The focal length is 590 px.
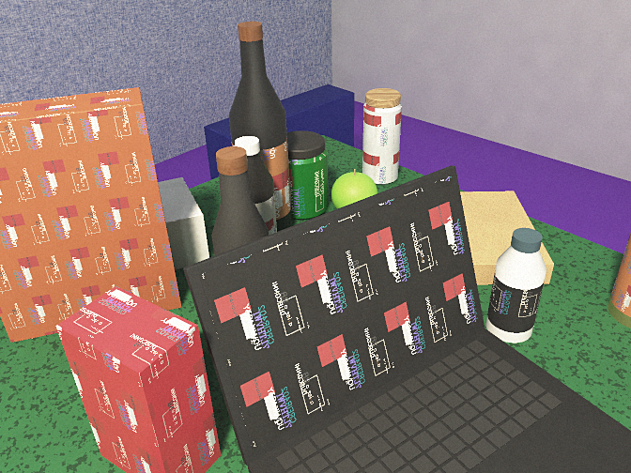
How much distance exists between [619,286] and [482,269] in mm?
155

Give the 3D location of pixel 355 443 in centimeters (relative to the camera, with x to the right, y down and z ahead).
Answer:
(3.7, 19.2, 54.8)

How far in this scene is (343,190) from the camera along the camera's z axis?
87.7 cm

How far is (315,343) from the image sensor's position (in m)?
0.559

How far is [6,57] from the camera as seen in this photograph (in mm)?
2477

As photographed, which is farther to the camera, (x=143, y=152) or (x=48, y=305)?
(x=48, y=305)

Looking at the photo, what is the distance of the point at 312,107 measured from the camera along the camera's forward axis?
85.37 inches

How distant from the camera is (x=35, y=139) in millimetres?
582

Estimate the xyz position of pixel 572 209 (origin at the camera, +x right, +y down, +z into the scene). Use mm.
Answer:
(1173, -122, 2704)

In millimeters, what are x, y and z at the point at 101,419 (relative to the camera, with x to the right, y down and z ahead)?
(-186, 160, 512)

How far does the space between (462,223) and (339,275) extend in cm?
16.7

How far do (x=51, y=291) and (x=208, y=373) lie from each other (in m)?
0.207

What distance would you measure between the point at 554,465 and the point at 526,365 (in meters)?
0.122

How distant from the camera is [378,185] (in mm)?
999

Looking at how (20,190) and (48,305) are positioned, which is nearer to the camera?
(20,190)

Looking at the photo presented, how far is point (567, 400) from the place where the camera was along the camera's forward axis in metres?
0.586

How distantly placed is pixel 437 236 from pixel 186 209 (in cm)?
34.7

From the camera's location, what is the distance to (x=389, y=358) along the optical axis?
1.996ft

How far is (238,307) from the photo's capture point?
0.513 meters

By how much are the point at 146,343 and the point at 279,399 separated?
15.1 centimetres
